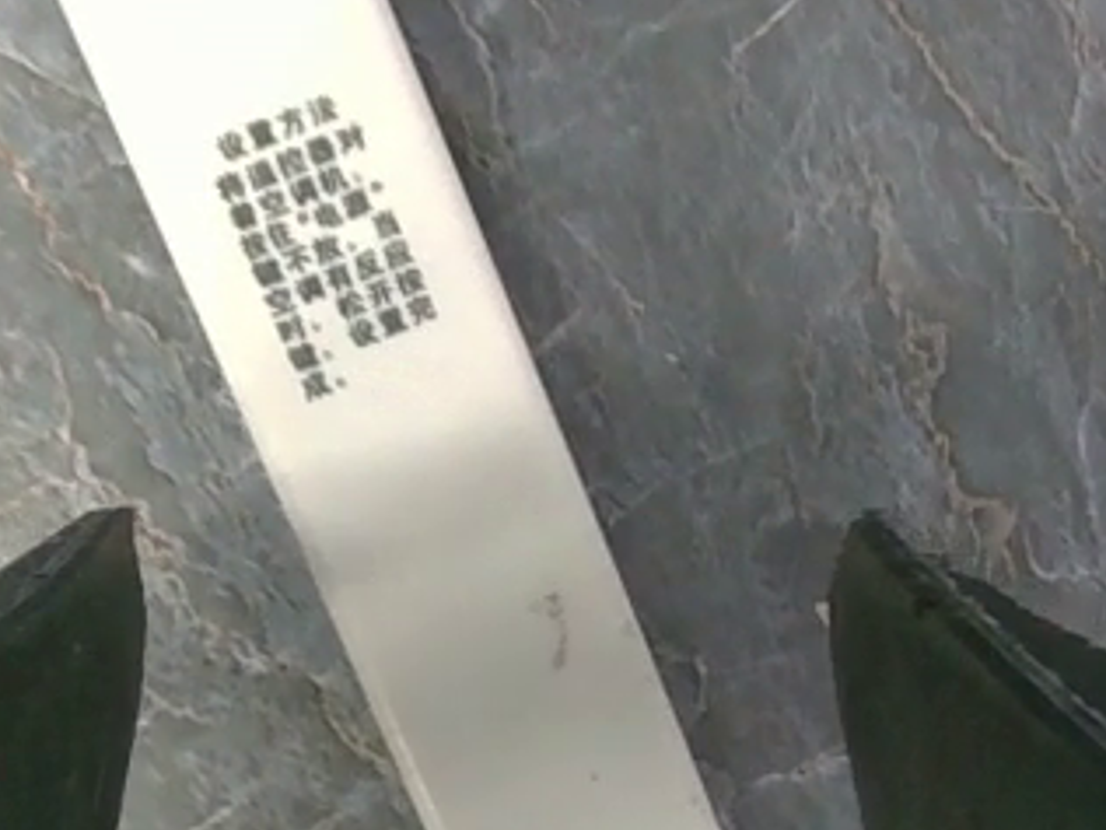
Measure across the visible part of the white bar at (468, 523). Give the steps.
Actual size: about 2.8 cm
Edges: (319, 587), (576, 477)
Apparent size = sqrt((576 - 319)^2 + (587 - 477)^2) = 280 px
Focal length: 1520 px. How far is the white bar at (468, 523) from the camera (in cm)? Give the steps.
Distance = focal length * actual size / apparent size = 1520 * 2.8 / 280 = 15.2 cm
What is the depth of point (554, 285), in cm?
17.4
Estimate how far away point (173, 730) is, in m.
0.179
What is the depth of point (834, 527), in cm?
18.1
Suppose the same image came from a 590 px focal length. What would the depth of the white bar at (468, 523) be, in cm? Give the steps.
Distance = focal length * actual size / apparent size = 590 * 2.8 / 280 = 5.9 cm
